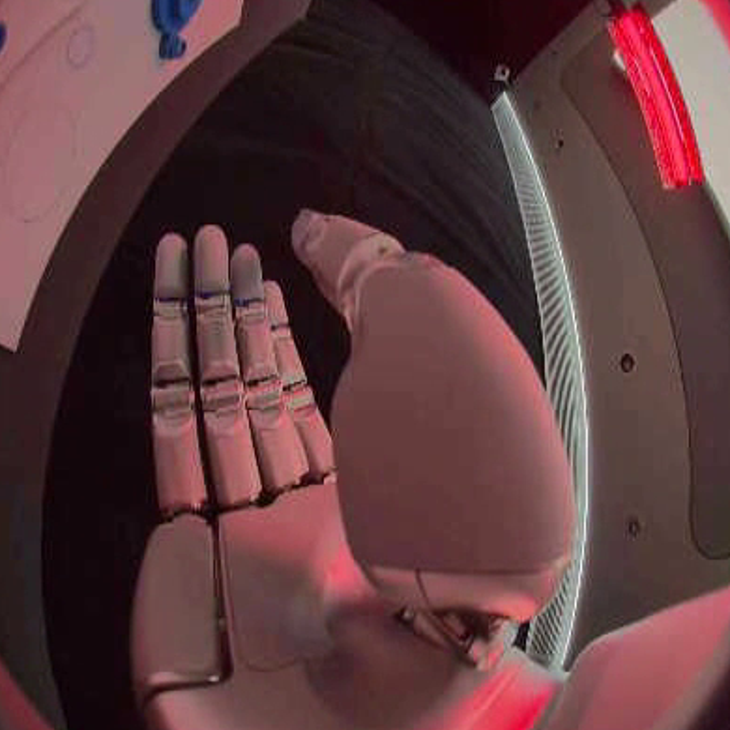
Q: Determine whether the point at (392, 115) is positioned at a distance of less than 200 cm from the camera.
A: yes
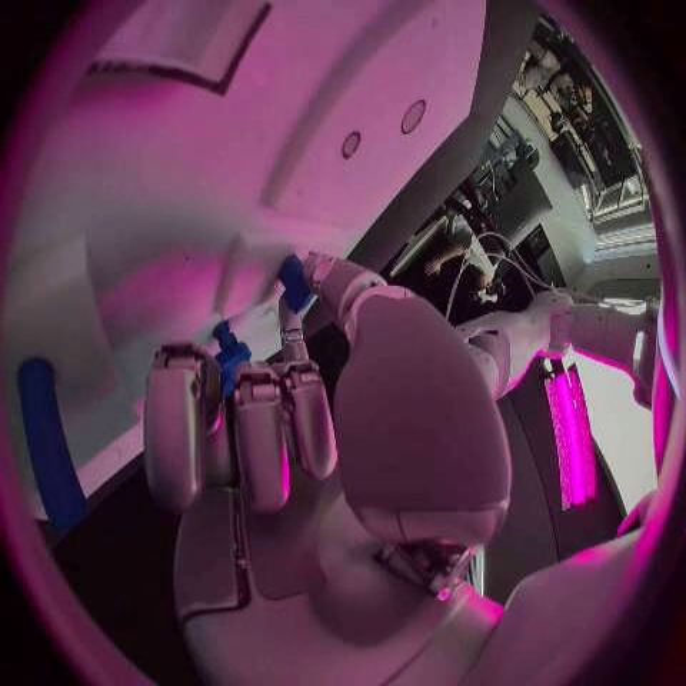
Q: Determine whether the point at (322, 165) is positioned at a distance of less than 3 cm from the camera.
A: no
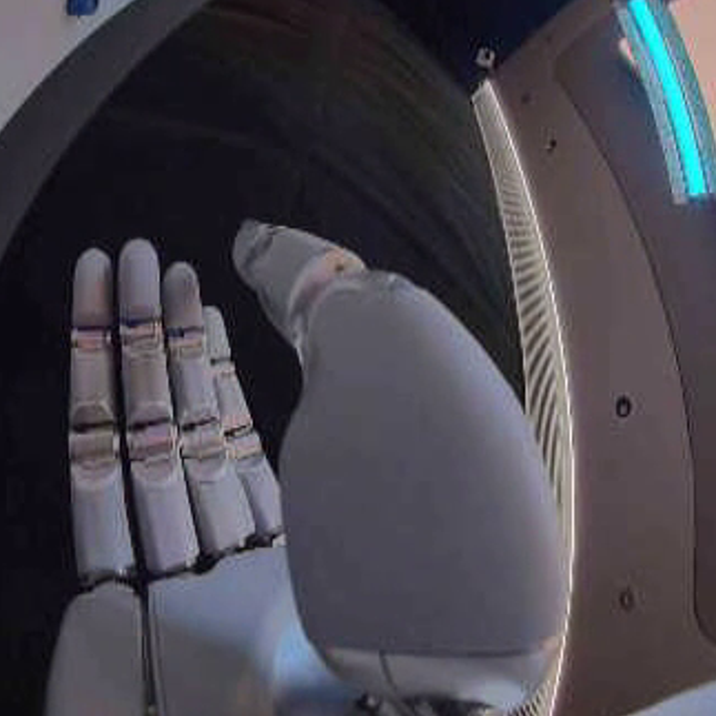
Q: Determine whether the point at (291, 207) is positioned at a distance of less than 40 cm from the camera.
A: no
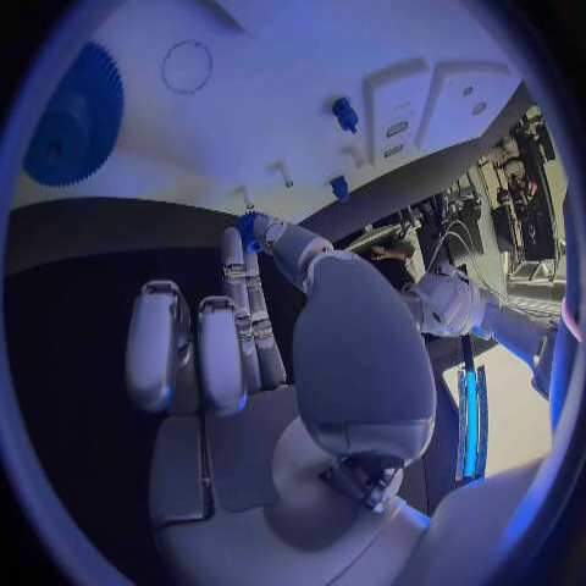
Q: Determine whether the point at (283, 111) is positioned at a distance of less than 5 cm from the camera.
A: no
